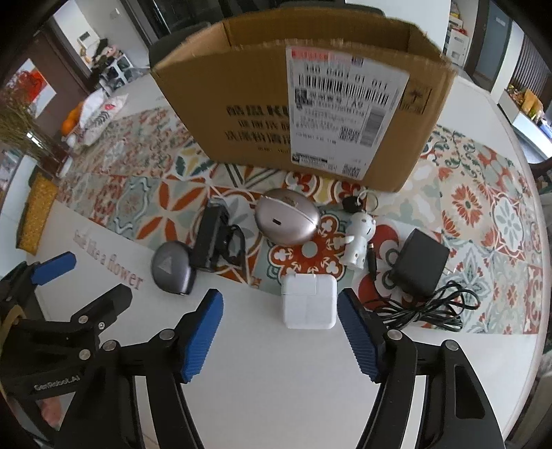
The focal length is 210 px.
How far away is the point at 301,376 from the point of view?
0.163 meters

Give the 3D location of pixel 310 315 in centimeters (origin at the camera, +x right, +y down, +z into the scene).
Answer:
(2.4, 5.9, 15.5)

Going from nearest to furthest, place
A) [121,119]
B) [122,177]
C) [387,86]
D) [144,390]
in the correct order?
[387,86]
[144,390]
[122,177]
[121,119]

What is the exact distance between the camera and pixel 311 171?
0.718 feet

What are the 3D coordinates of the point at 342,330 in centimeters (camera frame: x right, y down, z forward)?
(5.6, 8.3, 17.1)

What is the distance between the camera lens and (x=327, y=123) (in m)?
0.143

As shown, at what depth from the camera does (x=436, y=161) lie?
208 mm

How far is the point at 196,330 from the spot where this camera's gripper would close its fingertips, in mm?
63

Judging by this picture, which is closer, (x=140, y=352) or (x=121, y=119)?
(x=140, y=352)

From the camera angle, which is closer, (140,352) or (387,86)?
(140,352)

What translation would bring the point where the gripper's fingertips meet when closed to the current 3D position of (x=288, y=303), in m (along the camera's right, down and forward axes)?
(0.006, 0.014, 0.031)

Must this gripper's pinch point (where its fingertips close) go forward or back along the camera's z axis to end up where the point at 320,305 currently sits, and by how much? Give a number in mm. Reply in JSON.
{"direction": "forward", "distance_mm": 27}

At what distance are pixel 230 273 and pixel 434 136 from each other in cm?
33.1

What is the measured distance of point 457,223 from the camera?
179 mm

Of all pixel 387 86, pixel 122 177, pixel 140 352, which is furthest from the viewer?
pixel 122 177

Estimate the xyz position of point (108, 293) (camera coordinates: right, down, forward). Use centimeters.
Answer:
(-11.2, 3.6, 10.3)

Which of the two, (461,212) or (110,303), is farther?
(461,212)

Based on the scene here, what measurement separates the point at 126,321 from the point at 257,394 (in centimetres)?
18.9

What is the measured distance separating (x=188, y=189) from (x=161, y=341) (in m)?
0.226

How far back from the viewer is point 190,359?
64 mm

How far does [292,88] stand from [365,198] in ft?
0.442

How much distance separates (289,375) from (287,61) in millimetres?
244

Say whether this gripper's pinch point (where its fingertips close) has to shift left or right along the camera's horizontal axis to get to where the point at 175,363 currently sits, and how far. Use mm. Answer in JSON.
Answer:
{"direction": "left", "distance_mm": 38}

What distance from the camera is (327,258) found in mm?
196

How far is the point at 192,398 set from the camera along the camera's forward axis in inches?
6.57

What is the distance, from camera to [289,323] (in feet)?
0.510

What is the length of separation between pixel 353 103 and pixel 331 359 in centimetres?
20.5
